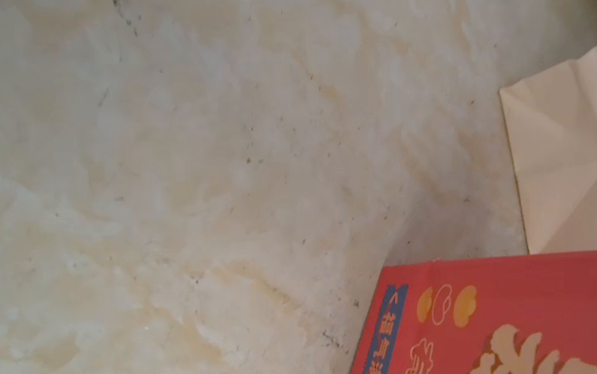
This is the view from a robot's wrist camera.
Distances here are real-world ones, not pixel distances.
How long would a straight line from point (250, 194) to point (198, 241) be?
41 millimeters.
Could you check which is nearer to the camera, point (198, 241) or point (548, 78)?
Point (198, 241).
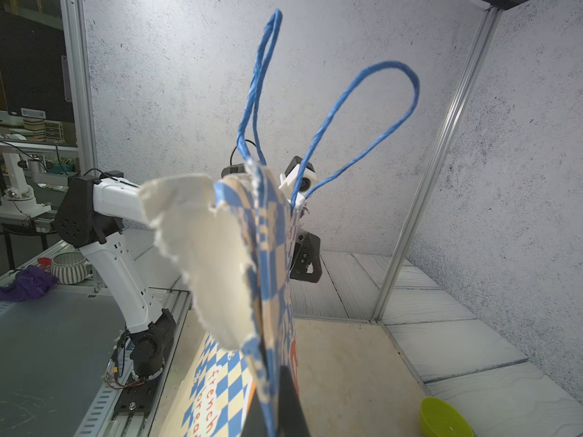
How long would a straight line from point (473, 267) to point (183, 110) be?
845 millimeters.
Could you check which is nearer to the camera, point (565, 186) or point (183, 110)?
Point (565, 186).
